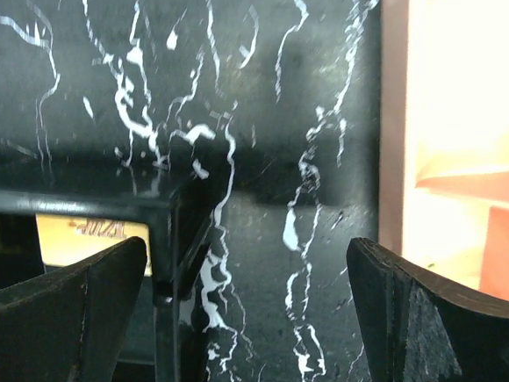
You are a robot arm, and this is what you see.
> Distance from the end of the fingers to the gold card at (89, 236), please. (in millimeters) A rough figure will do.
99mm
